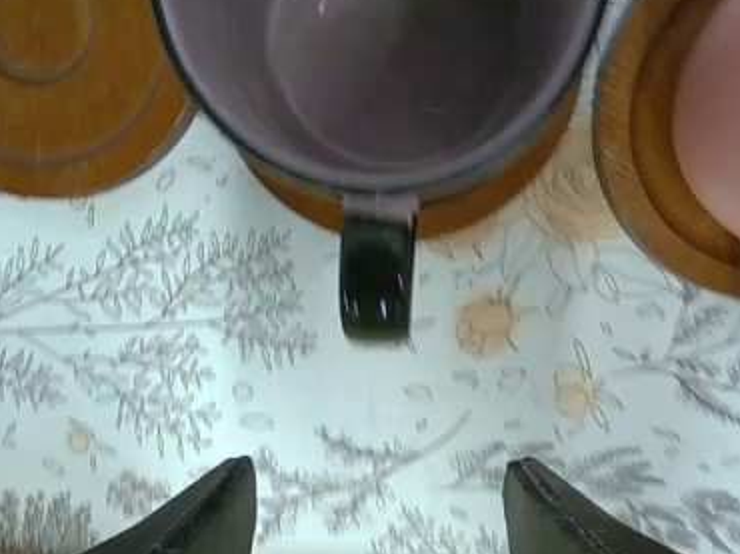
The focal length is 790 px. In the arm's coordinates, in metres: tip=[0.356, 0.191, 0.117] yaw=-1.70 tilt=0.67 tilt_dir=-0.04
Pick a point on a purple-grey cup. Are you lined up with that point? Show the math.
Purple-grey cup: pixel (377, 11)
Where the gripper would land if lowered straight down: (407, 365)
Offset right in the image: about -0.009 m
Offset up in the image: about 0.107 m
Image right, in the arm's axes = (cos(yaw), sin(yaw)) = (cos(-1.70), sin(-1.70)) = (-0.129, -0.992)
Image up, in the arm's axes = (-sin(yaw), cos(yaw)) = (0.992, -0.129)
Move = offset right * image right + offset up * image up = -0.009 * (-0.129, -0.992) + 0.107 * (0.992, -0.129) = (0.107, -0.005) m
New position = tip + move = (0.356, 0.191) + (0.107, -0.005) = (0.463, 0.186) m
Length of the move = sqrt(0.107^2 + (-0.005)^2) = 0.107 m
Lined up (within 0.02 m)? 0.107 >= 0.02, so no
